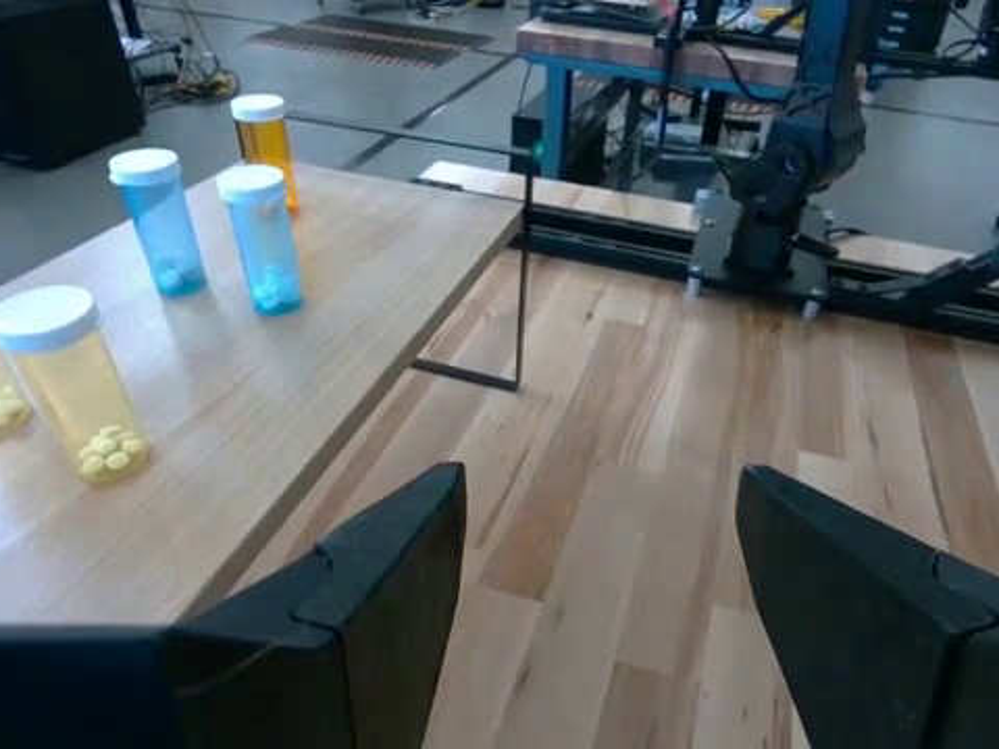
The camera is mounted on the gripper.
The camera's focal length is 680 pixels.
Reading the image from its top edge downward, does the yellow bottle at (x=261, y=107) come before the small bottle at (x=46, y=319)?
yes
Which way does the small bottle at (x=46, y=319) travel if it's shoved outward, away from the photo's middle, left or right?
left
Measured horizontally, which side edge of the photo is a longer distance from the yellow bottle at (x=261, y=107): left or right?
right
